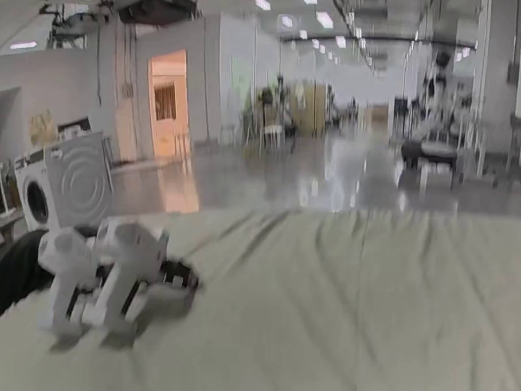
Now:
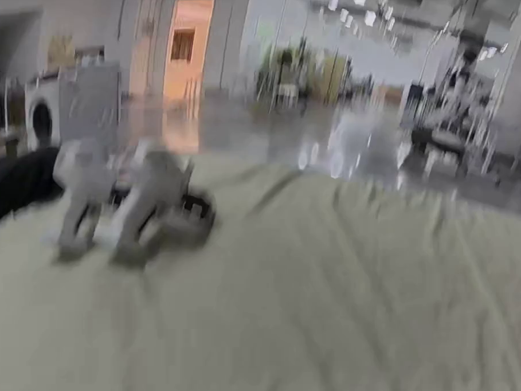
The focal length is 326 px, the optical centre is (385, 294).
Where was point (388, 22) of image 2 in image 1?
[360, 40]
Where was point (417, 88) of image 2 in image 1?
[401, 102]
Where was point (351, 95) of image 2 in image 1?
[338, 122]
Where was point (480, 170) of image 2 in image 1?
[475, 174]
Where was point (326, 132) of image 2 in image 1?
[320, 165]
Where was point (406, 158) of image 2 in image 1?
[401, 177]
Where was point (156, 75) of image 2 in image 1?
[145, 137]
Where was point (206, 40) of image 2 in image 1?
[186, 94]
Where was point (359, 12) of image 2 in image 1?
[329, 38]
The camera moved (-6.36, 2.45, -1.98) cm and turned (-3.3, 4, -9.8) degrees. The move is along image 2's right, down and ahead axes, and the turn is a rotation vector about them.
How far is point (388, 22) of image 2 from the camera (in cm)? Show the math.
In image 1: (360, 40)
Lens distortion: too large to triangulate
Depth ~ 497.0 cm
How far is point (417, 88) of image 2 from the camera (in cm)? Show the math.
In image 1: (401, 102)
Lens distortion: too large to triangulate
Depth ~ 564.4 cm
